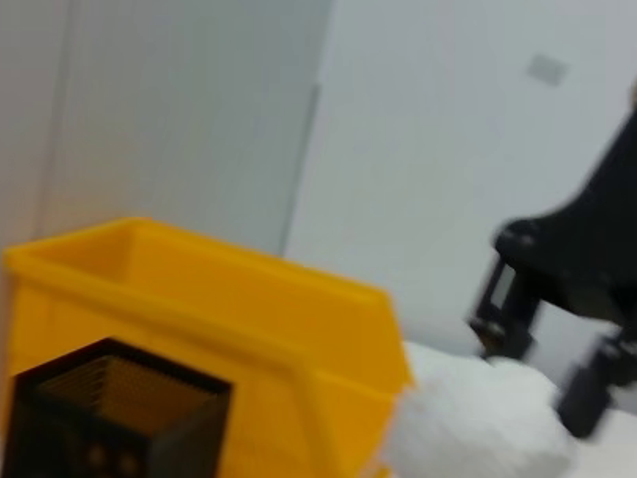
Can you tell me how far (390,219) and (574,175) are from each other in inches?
6.59

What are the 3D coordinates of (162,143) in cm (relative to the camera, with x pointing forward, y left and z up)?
(66.2, 10.9, 6.7)

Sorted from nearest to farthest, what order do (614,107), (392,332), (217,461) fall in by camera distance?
(217,461) → (392,332) → (614,107)

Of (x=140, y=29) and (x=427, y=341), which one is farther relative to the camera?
(x=427, y=341)

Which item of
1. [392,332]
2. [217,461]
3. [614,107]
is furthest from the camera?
[614,107]

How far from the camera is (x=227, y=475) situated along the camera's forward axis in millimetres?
500

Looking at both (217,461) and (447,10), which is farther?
(447,10)

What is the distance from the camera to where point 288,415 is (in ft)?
1.564

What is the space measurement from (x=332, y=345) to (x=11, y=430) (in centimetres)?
24.7

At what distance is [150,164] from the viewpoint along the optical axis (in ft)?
2.144

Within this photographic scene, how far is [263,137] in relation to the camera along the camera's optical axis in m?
0.824

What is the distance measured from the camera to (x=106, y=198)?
0.612 meters

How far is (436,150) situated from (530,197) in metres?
0.093

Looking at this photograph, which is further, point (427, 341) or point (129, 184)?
point (427, 341)

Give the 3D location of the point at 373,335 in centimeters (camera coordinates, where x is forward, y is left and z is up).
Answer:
(59.2, -3.3, -5.9)

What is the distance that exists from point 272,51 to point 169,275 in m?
0.250

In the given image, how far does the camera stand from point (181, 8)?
2.075ft

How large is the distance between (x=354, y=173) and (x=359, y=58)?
0.108 m

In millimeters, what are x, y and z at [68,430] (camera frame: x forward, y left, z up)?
(385, 101, -77)

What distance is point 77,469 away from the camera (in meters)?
0.386

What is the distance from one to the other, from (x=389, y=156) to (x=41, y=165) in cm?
43.1

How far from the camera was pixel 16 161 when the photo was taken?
513mm

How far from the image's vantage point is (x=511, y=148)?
869 mm
